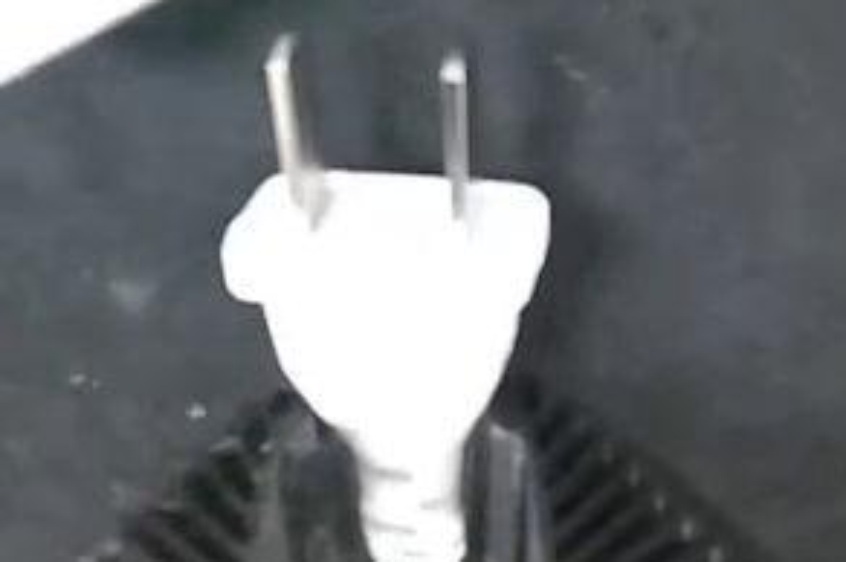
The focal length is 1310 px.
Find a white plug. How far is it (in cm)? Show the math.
Pixel: (389, 282)
Edge pixels: (224, 265), (513, 336)
Size in pixels = sqrt((513 - 224)^2 + (336 - 265)^2) = 298 px
True size ≈ 2.5 cm
Distance = focal length * true size / size in pixels = 1310 * 2.5 / 298 = 11.0 cm
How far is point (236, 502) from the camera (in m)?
0.10
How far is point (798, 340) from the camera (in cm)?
12.1
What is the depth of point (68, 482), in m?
0.13
